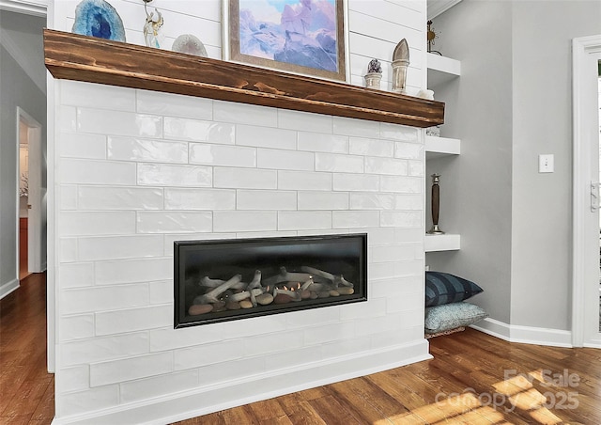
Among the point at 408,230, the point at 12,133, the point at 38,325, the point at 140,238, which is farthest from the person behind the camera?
the point at 12,133

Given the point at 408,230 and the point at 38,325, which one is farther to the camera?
the point at 38,325

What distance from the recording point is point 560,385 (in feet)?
5.83

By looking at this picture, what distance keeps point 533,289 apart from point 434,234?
2.42 feet

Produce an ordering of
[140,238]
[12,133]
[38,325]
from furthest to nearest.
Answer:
[12,133]
[38,325]
[140,238]

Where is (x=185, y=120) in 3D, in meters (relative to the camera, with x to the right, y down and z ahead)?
(-0.49, -0.39, 1.51)

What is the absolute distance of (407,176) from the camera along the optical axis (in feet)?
6.79

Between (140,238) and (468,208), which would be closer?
(140,238)

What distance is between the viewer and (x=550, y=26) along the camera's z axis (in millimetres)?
2305

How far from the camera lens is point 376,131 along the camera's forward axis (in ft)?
6.45

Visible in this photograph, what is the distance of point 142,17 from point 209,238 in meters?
0.97

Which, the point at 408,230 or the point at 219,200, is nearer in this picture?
the point at 219,200

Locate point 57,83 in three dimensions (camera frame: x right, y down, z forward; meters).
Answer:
(-0.90, -0.48, 1.32)

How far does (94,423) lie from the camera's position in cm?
137

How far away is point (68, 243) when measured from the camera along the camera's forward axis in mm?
1320

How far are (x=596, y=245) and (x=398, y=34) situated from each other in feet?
5.91

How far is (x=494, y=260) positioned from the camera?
253cm

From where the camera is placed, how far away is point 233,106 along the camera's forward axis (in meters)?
1.60

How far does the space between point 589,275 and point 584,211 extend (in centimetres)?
41

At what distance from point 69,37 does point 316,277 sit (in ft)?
4.74

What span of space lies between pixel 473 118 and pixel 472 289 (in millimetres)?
1270

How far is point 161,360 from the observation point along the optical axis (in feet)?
4.86

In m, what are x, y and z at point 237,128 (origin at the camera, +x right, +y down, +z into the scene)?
(-0.29, -0.38, 1.61)
